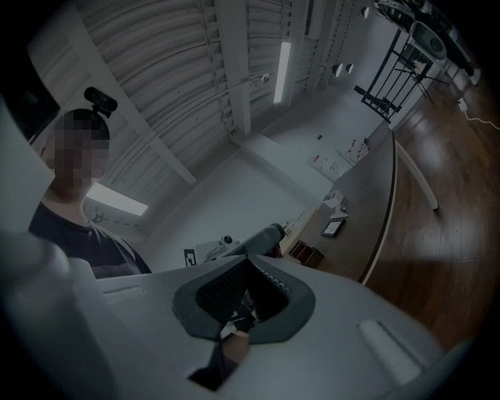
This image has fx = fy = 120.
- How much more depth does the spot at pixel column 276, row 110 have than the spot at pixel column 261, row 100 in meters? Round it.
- 0.5 meters
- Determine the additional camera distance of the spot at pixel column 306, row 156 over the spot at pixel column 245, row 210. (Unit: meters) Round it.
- 0.4 meters
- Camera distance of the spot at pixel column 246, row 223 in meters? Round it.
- 2.1 meters
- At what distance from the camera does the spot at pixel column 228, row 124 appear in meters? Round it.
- 2.3 meters
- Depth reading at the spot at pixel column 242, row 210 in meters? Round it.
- 2.2 meters
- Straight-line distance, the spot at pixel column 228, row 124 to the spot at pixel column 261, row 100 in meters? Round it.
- 1.1 meters
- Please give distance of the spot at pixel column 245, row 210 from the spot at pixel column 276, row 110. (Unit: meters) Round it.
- 3.1 meters
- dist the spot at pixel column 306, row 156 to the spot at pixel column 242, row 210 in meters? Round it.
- 1.9 meters
